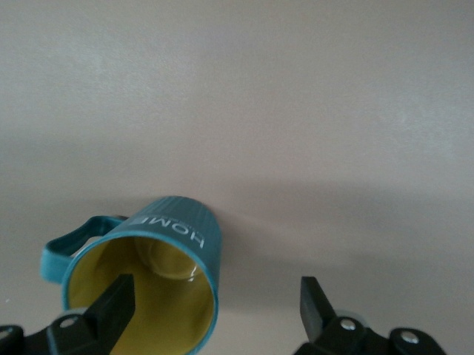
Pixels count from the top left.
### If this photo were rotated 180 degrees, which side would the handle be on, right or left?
Right

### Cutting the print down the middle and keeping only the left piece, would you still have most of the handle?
Yes

